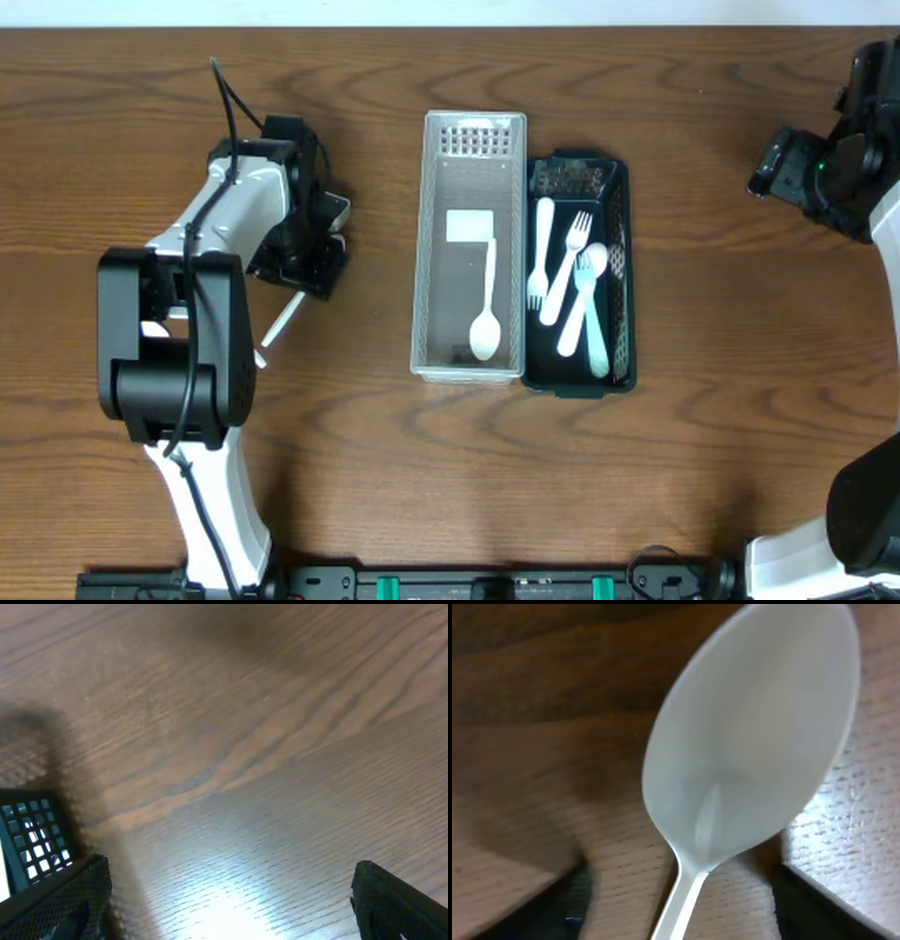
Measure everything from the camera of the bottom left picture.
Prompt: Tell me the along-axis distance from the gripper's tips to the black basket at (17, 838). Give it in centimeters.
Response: 11.0cm.

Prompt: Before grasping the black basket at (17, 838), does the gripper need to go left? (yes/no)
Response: Yes.

